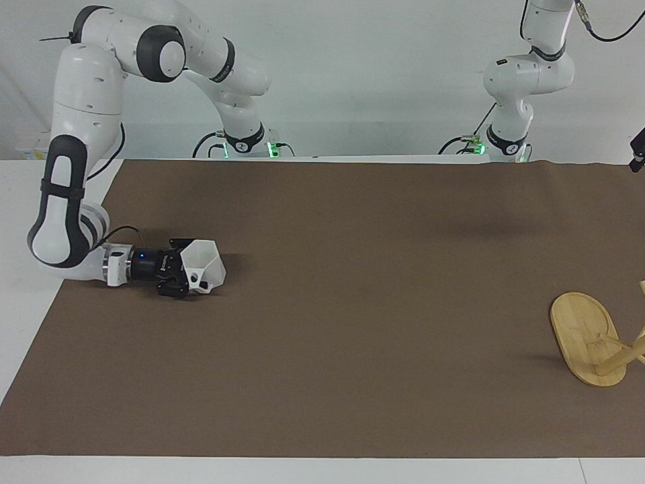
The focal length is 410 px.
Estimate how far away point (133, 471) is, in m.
0.763
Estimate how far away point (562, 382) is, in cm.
87.0
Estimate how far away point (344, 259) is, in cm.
104.3
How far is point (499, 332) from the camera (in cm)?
93.8
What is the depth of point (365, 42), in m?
1.577
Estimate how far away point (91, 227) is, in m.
0.834
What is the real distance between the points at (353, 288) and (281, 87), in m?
1.101
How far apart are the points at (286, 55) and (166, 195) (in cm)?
79.1
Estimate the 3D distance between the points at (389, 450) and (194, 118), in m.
1.626
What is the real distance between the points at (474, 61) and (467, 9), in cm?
21.2
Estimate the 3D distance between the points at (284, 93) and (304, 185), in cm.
73.9
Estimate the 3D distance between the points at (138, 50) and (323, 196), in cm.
54.8
